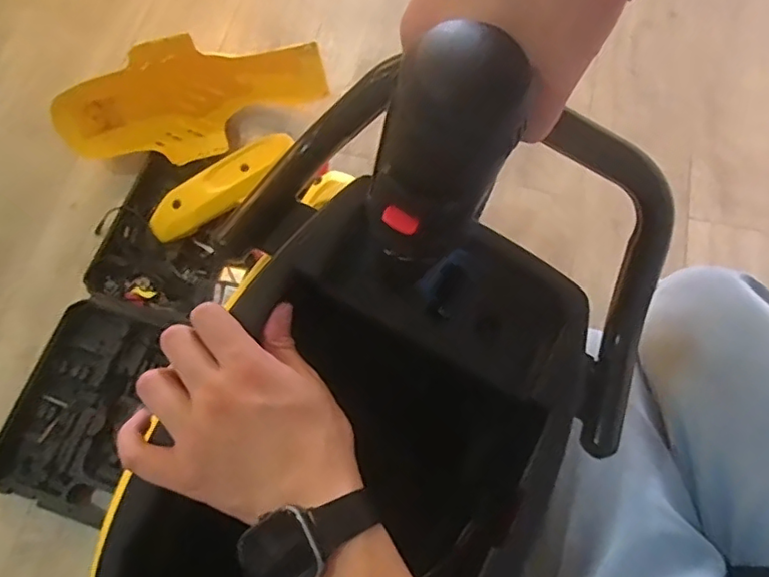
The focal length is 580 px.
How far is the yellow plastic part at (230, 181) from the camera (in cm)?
106.0
